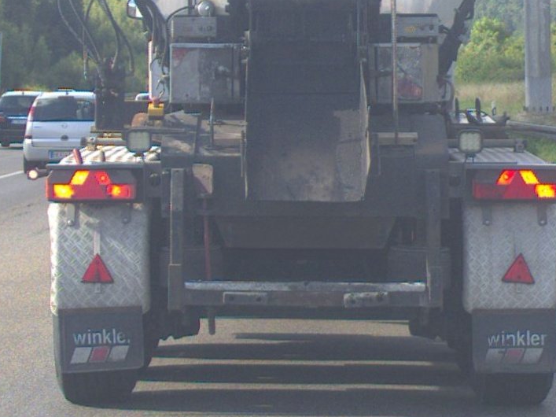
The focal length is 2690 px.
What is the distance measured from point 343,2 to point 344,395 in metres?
1.91

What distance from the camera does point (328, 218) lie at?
1252 centimetres

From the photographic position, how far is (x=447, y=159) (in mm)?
12538

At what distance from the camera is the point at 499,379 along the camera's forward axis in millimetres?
12444

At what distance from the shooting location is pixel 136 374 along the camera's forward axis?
1257 cm

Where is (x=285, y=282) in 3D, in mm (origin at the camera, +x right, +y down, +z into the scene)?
(36, 388, 14338)

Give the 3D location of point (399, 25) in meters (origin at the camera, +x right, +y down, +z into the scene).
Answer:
(0.59, -0.89, 13.13)

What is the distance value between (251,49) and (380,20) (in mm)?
643

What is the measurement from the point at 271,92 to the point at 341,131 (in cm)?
40

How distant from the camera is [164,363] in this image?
12587mm

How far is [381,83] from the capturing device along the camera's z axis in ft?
42.4

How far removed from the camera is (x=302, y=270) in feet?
50.3

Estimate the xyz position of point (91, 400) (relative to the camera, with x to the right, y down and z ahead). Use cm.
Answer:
(-88, 90, 1276)

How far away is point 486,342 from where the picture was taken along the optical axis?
13003 millimetres

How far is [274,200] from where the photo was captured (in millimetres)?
12281

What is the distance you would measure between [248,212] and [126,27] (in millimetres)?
1022

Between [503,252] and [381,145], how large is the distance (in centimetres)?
76
